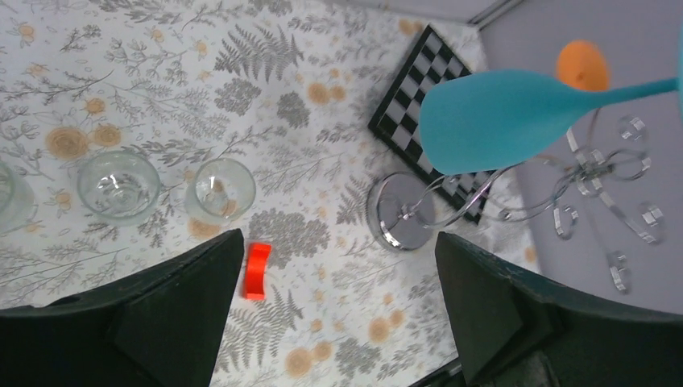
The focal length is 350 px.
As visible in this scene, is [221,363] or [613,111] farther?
[613,111]

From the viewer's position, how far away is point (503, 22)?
83.9 centimetres

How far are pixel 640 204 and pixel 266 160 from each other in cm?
71.7

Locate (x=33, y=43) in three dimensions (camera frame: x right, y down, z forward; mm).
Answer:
(-364, -180, 404)

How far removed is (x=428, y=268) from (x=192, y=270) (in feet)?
1.961

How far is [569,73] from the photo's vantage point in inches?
14.22

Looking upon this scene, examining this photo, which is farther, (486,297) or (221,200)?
(221,200)

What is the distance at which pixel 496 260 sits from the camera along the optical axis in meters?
0.107

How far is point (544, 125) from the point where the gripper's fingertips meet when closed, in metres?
0.184

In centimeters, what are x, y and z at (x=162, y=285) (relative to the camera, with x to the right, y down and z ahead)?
(-4.5, 2.2, 8.6)

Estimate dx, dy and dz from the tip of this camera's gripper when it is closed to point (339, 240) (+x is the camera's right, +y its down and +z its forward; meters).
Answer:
(-0.004, 0.052, 0.417)

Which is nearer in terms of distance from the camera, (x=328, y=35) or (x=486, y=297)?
(x=486, y=297)

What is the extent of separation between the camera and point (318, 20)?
62.1 centimetres

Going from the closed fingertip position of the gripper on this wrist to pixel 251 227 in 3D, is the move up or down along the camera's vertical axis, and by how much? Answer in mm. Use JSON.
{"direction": "down", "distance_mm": 25}

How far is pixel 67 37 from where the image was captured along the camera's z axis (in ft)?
1.384

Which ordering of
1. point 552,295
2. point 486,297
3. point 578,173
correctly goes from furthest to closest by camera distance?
point 578,173
point 486,297
point 552,295

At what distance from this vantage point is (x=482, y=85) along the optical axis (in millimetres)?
262

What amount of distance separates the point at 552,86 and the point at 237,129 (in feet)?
1.341

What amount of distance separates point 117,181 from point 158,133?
83 mm

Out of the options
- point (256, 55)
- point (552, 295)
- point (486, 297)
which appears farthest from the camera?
point (256, 55)

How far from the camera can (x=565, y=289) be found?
8.5 cm

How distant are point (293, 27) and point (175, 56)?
20.7 centimetres

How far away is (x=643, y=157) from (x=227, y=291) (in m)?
0.818

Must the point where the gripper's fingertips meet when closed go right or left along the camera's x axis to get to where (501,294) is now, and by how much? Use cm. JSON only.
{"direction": "right", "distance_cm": 4.3}

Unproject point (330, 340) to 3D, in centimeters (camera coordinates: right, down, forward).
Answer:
(-1.9, 21.9, 52.8)

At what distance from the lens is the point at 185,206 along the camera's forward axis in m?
0.457

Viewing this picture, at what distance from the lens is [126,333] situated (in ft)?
0.235
